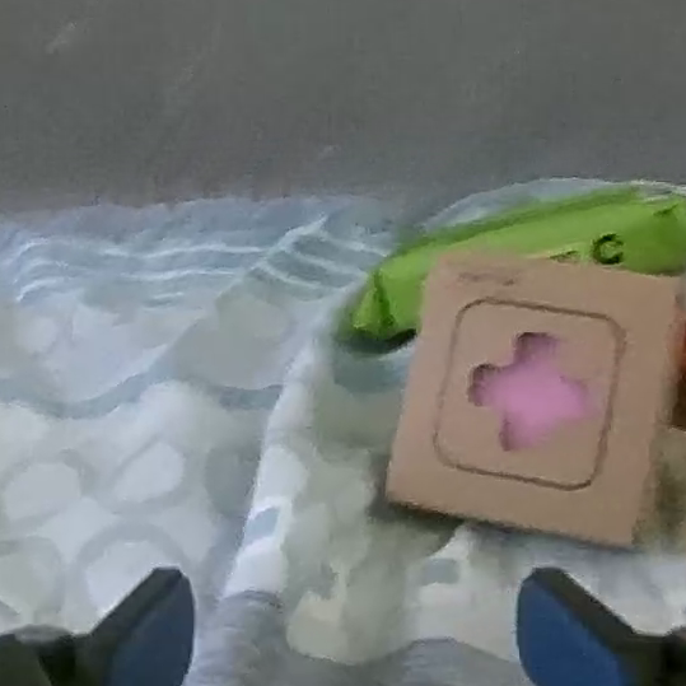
**Question:** Suppose the image were accidentally flipped left-to-right. On which side of centre would the brown card box at (554,456) then be, right or left?
**Answer:** left

**Question:** If the green packet at (639,232) had to be moved to sit on the centre marker, should it go left or right?
**Answer:** left

